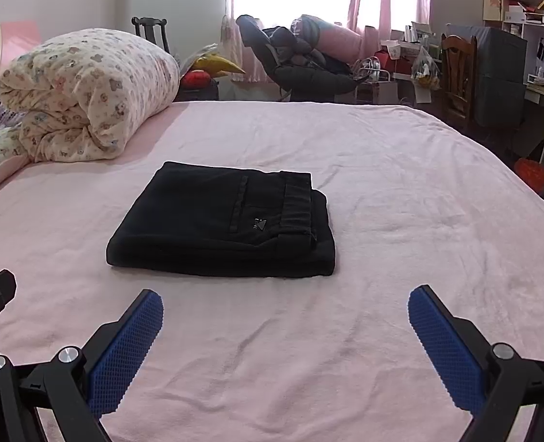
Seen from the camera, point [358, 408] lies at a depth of 0.22 meters.
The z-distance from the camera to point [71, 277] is 0.35 meters.
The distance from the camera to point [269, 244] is 0.38 meters.
